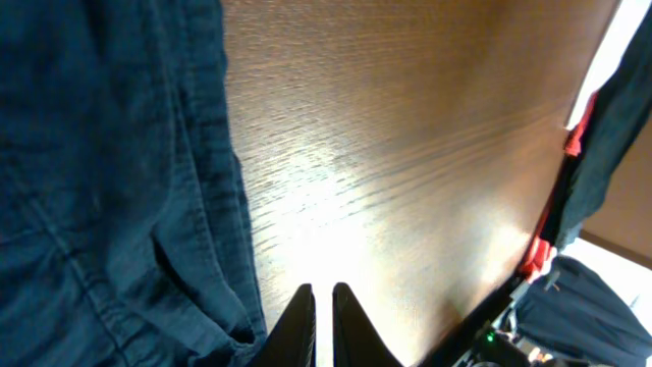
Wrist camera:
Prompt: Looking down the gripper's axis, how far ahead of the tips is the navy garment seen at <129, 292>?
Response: 3.2 cm or so.

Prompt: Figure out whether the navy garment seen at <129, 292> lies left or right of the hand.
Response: I'd say left.

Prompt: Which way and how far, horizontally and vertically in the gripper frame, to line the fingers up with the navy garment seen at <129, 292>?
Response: You'd move 8.1 cm to the left and 2.8 cm down.

